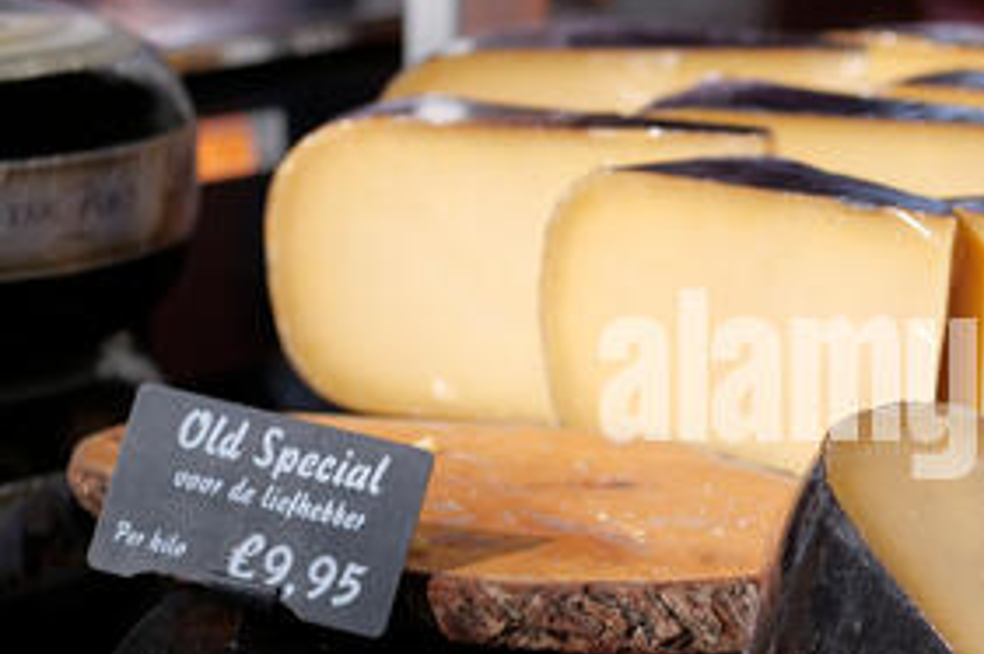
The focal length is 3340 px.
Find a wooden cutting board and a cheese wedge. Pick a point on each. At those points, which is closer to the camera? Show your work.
Wooden cutting board: at (565, 536), depth ≈ 94.3 cm
Cheese wedge: at (439, 246), depth ≈ 109.9 cm
Depths: 94.3 < 109.9
Closer: wooden cutting board
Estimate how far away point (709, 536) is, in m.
0.947
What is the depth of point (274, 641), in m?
0.917
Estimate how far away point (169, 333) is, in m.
1.279
